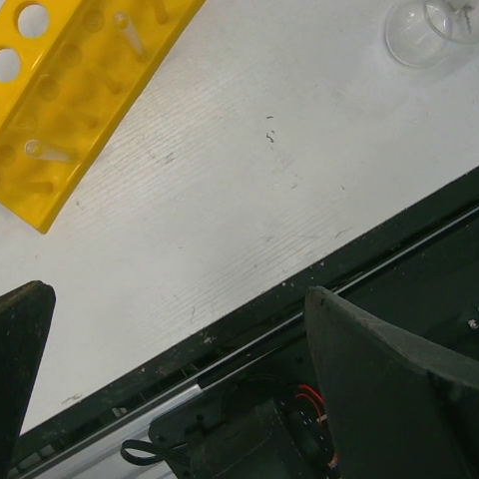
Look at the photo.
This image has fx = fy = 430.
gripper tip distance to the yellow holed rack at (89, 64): 251 millimeters
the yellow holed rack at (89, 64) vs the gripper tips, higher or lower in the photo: higher
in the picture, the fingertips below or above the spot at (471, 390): above
